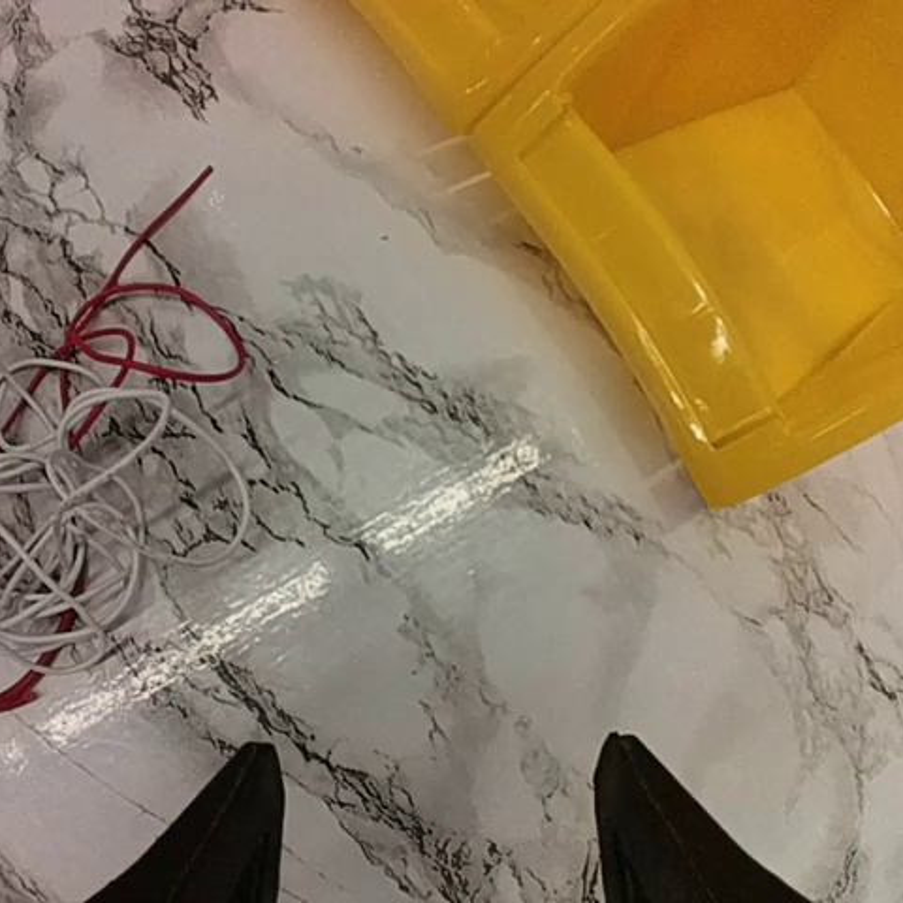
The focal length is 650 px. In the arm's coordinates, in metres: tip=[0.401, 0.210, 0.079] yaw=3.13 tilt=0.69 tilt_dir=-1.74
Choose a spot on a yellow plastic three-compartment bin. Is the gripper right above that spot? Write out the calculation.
Yellow plastic three-compartment bin: at (792, 196)
Going straight down, the gripper lands at: (407, 704)
Gap right in the picture ≈ 0.143 m
Gap up in the picture ≈ 0.165 m
Picture right, in the arm's axes = (cos(yaw), sin(yaw)) = (cos(3.13), sin(3.13)) = (-1.000, 0.012)
Picture up, in the arm's axes = (-sin(yaw), cos(yaw)) = (-0.012, -1.000)
Move = gap right × picture right + gap up × picture up = 0.143 × (-1.000, 0.012) + 0.165 × (-0.012, -1.000) = (-0.145, -0.163) m
New position = tip + move = (0.401, 0.210) + (-0.145, -0.163) = (0.256, 0.047) m
Distance to move = √((-0.145)² + (-0.163)²) = 0.218 m
Lined up (within 0.02 m)? 0.218 ≥ 0.02, so no
